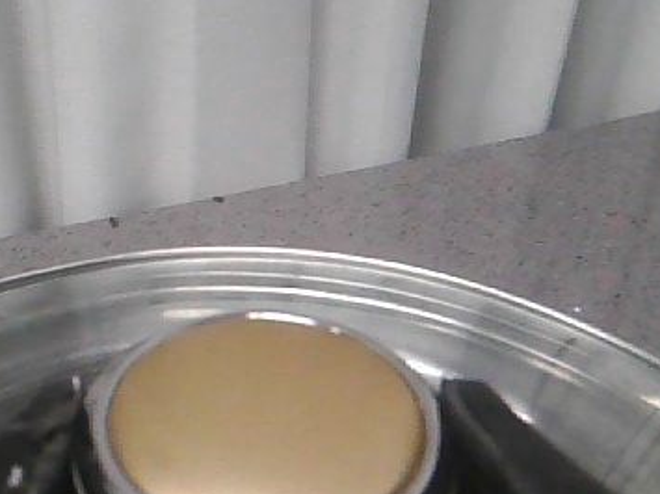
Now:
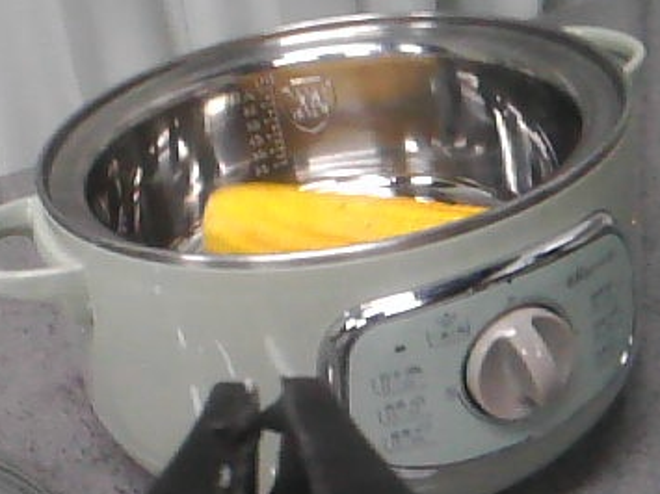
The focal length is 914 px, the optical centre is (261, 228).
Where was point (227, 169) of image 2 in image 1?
out of view
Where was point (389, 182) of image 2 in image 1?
out of view
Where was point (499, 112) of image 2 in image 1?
out of view
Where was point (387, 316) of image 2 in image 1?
out of view
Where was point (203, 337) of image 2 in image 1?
out of view
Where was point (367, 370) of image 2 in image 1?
out of view
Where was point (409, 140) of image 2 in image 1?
out of view
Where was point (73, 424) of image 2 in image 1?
out of view
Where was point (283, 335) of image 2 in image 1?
out of view
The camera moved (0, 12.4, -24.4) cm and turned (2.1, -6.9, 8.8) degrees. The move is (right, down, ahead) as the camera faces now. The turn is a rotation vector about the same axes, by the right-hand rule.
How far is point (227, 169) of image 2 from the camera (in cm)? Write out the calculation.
Match in image 1: out of view, so can't triangulate
Estimated depth ≈ 47.2 cm
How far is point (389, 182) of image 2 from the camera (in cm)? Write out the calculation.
Match in image 1: out of view, so can't triangulate
Estimated depth ≈ 47.9 cm
